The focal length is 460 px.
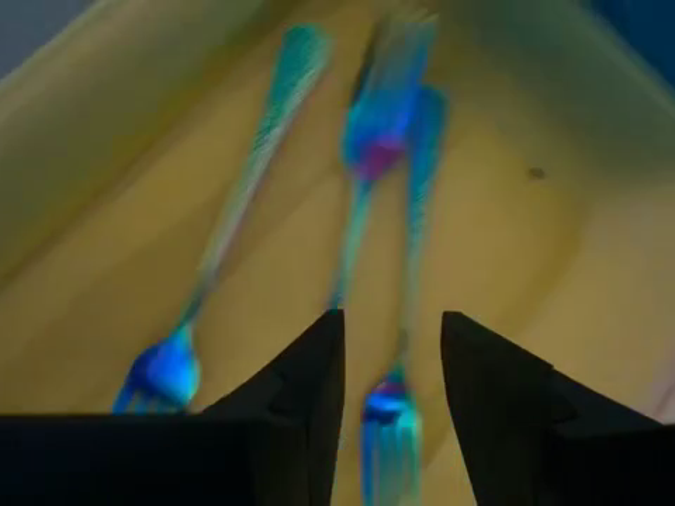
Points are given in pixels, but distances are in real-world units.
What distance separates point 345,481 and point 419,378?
0.162 ft

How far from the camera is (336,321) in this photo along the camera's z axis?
0.321ft

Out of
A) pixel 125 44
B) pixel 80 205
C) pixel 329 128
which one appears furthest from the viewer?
pixel 329 128

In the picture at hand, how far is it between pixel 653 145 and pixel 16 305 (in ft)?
0.93

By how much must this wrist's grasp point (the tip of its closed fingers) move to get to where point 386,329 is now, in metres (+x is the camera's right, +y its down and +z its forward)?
(0.004, 0.011, 0.077)

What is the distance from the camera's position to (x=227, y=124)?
0.605 ft

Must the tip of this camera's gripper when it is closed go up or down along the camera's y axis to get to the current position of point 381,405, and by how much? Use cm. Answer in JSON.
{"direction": "down", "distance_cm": 4.1}

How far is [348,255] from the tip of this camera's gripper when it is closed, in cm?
8.1

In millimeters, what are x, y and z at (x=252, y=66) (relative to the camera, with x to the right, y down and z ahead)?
(-34, -75, 186)

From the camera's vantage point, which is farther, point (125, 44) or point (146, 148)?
point (146, 148)

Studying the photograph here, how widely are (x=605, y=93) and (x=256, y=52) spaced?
166mm

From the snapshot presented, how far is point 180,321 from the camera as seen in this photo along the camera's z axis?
174mm

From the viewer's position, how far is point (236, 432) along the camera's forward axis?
35 millimetres

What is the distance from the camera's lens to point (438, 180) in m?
0.20

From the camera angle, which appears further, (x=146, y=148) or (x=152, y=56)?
(x=146, y=148)

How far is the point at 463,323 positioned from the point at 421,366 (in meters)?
0.09

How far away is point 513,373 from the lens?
72mm

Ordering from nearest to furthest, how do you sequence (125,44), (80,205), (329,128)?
1. (125,44)
2. (80,205)
3. (329,128)

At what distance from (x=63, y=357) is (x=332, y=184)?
0.12 metres

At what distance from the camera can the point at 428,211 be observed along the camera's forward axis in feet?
0.64

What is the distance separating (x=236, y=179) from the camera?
18.2 cm

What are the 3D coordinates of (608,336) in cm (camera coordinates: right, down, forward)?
(12.4, 3.8, 20.1)

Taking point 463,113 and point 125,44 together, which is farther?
point 463,113

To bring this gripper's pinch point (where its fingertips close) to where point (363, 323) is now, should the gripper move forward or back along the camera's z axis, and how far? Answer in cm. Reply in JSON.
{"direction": "forward", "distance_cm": 7.6}

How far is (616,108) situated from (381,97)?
12.0 cm

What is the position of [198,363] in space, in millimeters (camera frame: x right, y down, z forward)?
(-52, 42, 174)

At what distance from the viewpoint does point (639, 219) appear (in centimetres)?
21.0
